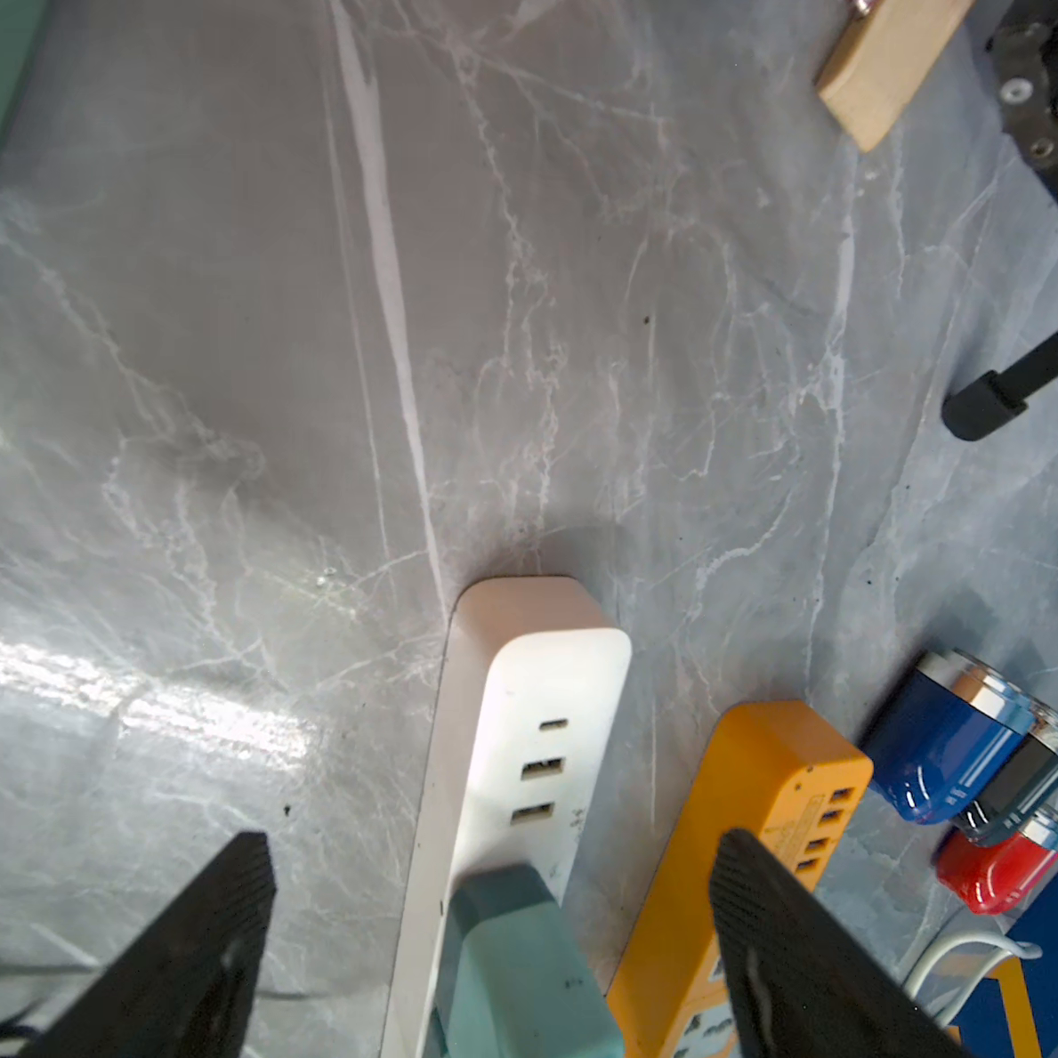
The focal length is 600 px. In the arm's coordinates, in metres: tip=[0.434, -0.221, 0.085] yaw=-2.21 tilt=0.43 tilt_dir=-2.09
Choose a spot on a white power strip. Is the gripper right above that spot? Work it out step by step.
White power strip: pixel (537, 654)
Going straight down, the gripper lands at: (386, 634)
Gap right in the picture ≈ 0.028 m
Gap up in the picture ≈ 0.004 m
Picture right, in the arm's axes = (cos(yaw), sin(yaw)) = (cos(-2.21), sin(-2.21)) = (-0.597, -0.803)
Picture up, in the arm's axes = (-sin(yaw), cos(yaw)) = (0.803, -0.597)
Move = gap right · picture right + gap up · picture up = 0.028 · (-0.597, -0.803) + 0.004 · (0.803, -0.597) = (-0.014, -0.025) m
Target = tip + move = (0.434, -0.221) + (-0.014, -0.025) = (0.420, -0.246) m
Length of the move = √((-0.014)² + (-0.025)²) = 0.029 m
Lined up (within 0.02 m)? 0.029 ≥ 0.02, so no
